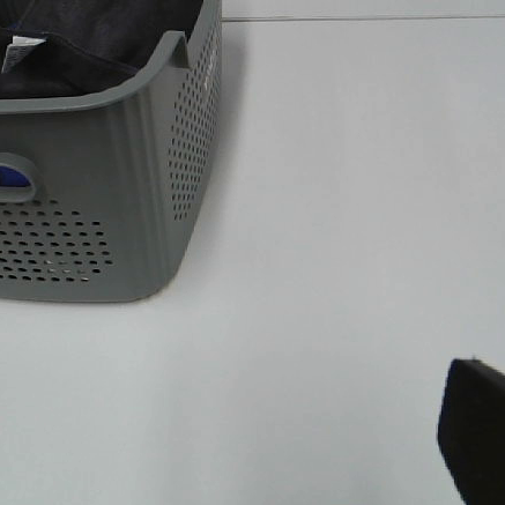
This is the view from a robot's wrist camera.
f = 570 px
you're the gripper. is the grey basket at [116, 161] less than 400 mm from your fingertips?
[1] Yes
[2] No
[1]
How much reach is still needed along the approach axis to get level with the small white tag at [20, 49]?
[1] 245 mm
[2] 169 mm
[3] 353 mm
[3]
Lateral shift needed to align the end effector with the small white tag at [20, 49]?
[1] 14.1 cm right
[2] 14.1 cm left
[2]
